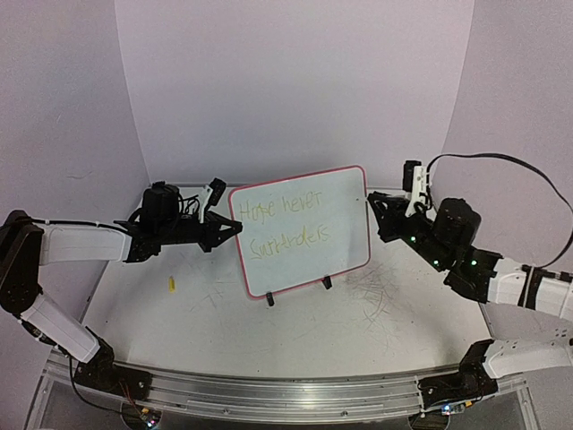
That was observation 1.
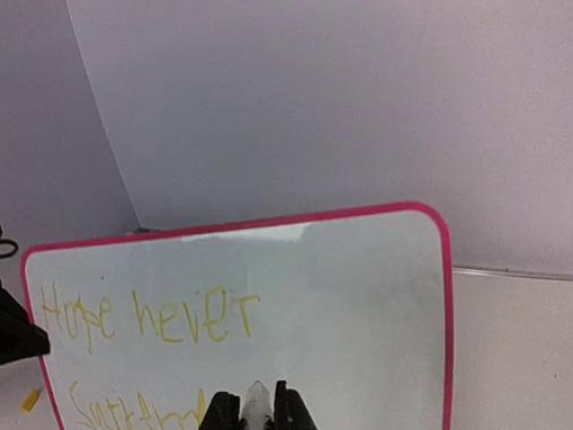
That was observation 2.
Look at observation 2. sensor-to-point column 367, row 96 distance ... 54 cm
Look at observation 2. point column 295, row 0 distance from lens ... 51 cm
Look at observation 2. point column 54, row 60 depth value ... 71 cm
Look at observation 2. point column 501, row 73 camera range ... 43 cm
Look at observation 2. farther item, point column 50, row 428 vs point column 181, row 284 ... Point column 50, row 428
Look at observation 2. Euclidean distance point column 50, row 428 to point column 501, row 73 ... 78 cm
